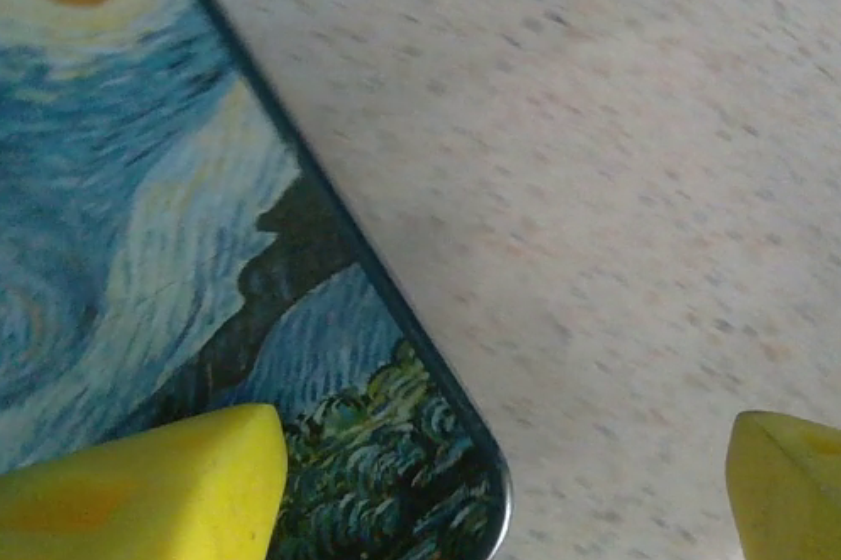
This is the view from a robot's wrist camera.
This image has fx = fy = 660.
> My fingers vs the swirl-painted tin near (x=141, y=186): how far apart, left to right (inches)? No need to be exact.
Left 4 in.
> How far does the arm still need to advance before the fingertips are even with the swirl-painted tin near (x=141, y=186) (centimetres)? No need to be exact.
8 cm.
